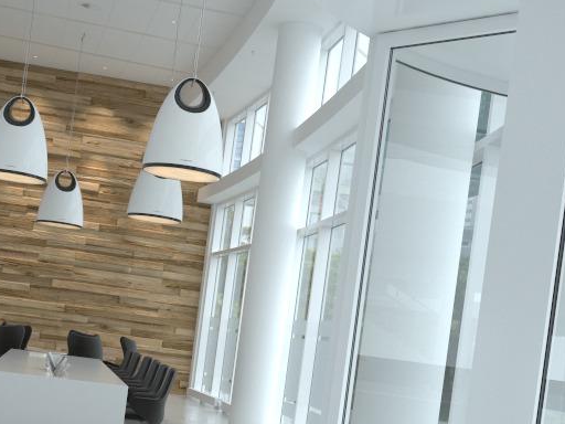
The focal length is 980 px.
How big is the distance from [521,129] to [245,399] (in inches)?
483

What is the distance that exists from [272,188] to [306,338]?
2.36 metres

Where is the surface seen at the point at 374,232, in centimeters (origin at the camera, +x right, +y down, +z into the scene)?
(49, 11, 531)

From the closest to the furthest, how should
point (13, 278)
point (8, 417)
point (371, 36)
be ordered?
point (371, 36) < point (8, 417) < point (13, 278)

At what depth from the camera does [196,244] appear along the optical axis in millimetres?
21827

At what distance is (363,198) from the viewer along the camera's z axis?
5.36 m

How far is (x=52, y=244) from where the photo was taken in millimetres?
21217

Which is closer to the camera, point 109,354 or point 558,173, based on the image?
point 558,173

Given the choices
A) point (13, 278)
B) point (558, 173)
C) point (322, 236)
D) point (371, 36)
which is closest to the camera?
point (558, 173)

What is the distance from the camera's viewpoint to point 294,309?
50.5 ft

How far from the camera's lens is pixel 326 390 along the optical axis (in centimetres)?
534

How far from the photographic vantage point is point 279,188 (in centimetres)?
1467

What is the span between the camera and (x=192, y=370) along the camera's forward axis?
21269 millimetres

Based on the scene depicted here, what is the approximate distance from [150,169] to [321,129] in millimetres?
3326

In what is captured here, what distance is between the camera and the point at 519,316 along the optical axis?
2301mm

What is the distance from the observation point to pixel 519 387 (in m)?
2.26

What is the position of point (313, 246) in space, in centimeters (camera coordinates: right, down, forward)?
(47, 53, 1485)

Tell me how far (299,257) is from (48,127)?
27.6ft

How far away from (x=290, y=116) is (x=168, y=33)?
4.44 metres

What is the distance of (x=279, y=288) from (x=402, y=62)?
9.34m

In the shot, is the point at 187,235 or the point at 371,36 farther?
the point at 187,235

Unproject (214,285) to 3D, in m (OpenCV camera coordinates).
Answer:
(-1.49, 1.61, 21.50)

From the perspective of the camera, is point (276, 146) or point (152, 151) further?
point (276, 146)
